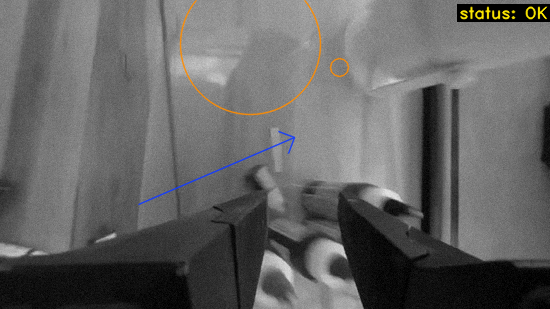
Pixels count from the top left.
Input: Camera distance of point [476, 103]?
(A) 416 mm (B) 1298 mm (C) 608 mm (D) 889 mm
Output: (A)
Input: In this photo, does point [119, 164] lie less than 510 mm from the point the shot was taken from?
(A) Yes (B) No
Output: (A)
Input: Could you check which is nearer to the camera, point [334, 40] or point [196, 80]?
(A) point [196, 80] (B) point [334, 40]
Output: (A)
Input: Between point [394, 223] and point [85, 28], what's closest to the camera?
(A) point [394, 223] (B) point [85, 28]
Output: (A)
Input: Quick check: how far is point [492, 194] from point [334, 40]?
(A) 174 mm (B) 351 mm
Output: (B)
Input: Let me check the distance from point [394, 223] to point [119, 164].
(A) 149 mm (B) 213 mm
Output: (B)
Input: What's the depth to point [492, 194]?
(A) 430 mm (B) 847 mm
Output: (A)
